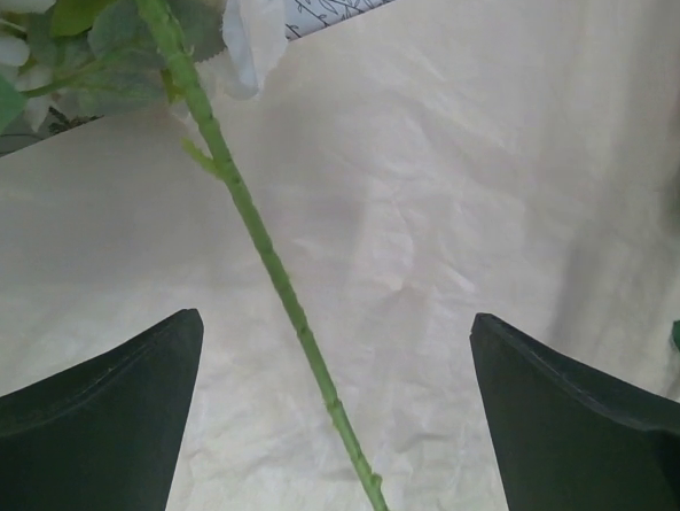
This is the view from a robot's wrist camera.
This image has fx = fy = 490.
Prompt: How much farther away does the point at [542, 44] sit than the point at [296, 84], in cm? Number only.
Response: 2.9

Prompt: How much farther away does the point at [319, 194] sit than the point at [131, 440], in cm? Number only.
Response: 10.1

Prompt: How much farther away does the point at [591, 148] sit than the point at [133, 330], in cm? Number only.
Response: 4.9

